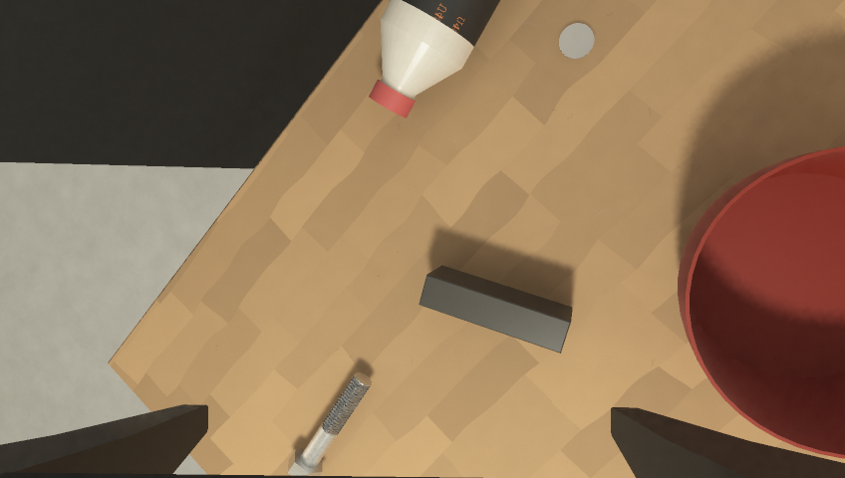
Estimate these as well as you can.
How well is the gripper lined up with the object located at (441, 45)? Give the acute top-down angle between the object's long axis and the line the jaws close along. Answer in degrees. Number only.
59
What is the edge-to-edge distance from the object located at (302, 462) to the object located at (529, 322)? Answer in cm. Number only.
9
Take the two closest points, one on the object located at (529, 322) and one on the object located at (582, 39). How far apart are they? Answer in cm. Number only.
16
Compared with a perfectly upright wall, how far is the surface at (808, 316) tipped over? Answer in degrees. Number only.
90
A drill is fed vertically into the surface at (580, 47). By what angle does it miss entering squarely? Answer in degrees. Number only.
0
